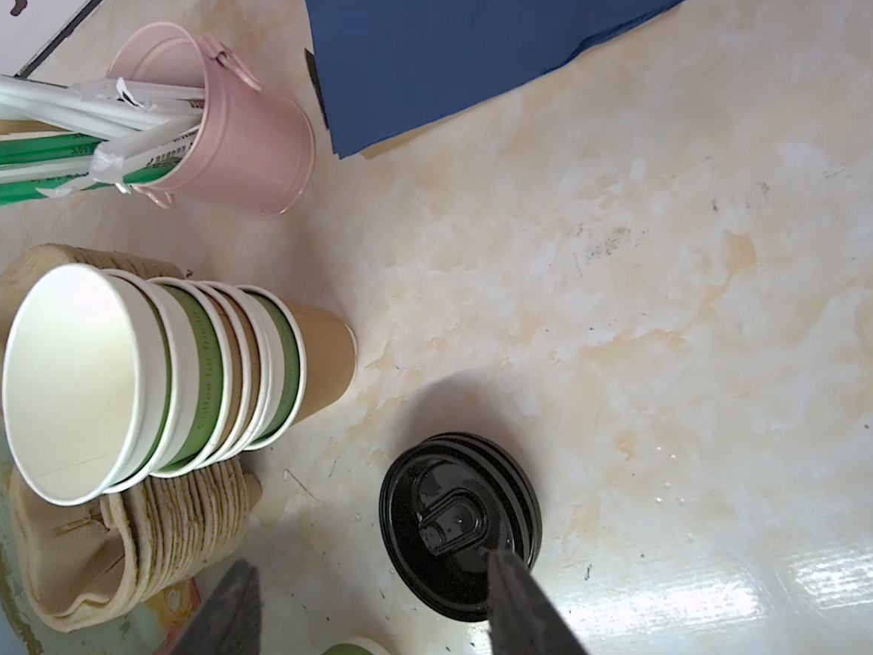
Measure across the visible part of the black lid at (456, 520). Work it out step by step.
True size ≈ 9.5 cm
Edges: (404, 580), (511, 459)
Size in the image = √((511 - 404)² + (580 - 459)²) = 162 px
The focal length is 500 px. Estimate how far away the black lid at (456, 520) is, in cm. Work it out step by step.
Depth = focal length × true size / size in the image = 500 × 9.5 / 162 = 29.3 cm
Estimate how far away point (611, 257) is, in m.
0.299
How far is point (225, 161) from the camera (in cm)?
31.4
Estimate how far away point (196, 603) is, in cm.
42.0
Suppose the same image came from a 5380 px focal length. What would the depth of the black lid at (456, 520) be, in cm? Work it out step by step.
Depth = focal length × true size / size in the image = 5380 × 9.5 / 162 = 315.5 cm
